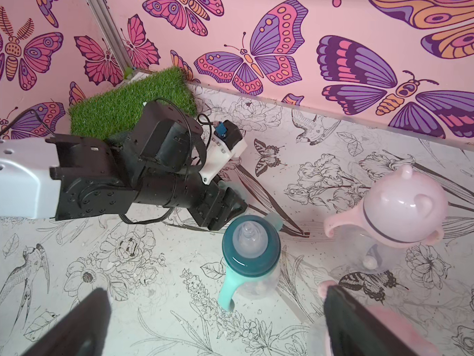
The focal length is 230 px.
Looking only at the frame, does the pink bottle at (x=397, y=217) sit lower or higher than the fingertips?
Higher.
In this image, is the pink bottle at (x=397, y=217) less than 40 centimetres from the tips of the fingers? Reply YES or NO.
YES.
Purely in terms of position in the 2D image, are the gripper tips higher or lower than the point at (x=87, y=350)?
Higher.
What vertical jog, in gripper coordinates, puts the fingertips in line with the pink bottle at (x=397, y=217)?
6.0 centimetres down.
